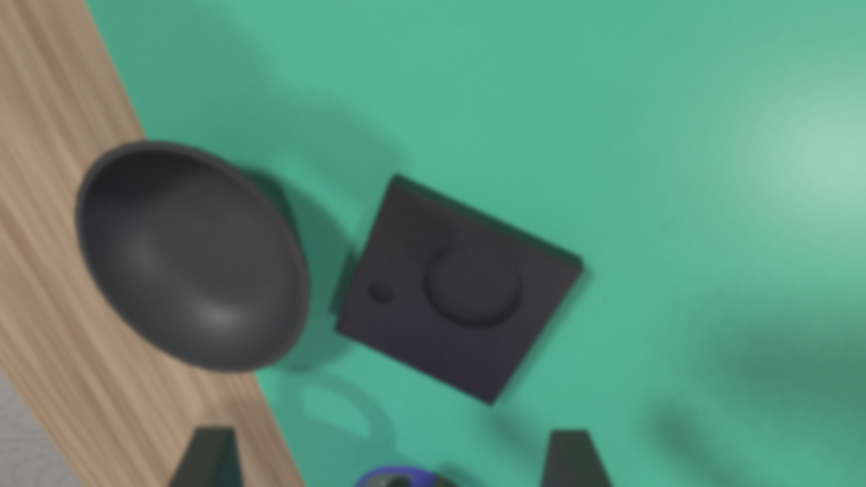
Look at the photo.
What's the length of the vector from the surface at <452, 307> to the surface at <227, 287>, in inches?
3.6

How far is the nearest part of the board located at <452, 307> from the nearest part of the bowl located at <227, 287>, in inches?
0.5

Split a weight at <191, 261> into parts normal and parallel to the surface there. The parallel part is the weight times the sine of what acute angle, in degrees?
1

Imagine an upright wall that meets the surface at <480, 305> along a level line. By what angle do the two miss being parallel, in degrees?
90

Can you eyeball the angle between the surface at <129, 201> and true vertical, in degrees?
44

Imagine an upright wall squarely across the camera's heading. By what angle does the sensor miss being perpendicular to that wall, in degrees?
29

